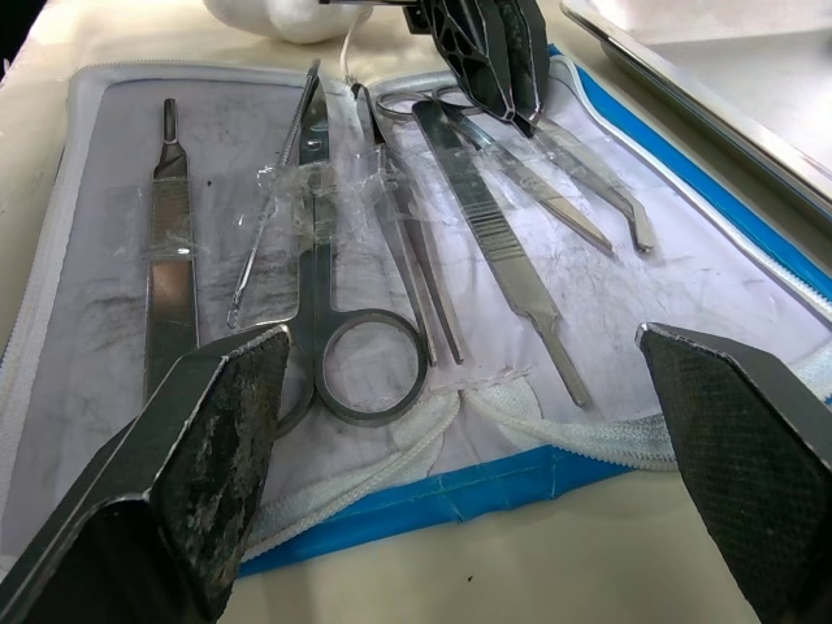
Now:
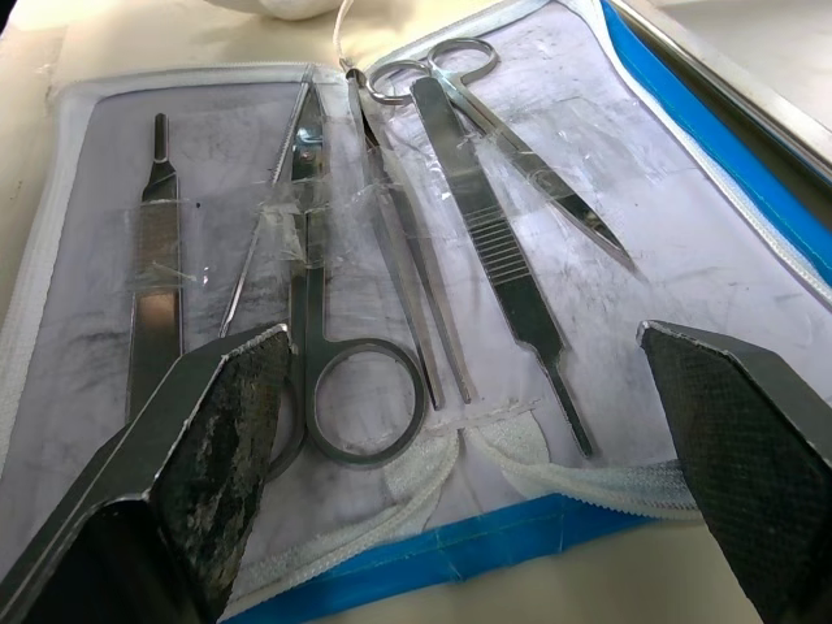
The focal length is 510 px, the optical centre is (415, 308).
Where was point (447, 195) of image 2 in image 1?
[446, 191]
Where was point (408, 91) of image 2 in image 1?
[410, 110]
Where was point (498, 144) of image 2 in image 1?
[493, 157]
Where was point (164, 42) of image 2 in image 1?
[179, 57]
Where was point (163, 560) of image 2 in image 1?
on the gripper
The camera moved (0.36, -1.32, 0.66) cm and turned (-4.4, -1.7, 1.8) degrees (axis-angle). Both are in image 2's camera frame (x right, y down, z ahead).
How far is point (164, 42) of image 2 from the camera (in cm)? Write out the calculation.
Match in image 1: (179, 57)
Lens distortion: small
With the camera's turn undone = (179, 57) rotated by (4.4, 1.7, -1.8) degrees = (179, 18)
Disparity in y = 18 - 42 = -24 px
Pixels from centre = 18 - 308 = -290 px
Depth = (focal length * move down - pixels from centre * move ahead) / disparity = (510 * (-1.32) - (-290) * 0.66) / (-24) = (-673.2 - (-191.4)) / (-24) = -481.8 / (-24) = 20.1 cm
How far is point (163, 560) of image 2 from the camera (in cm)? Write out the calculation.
Match in image 1: it moves with the camera, so can't triangulate
Estimated depth: about 5.8 cm
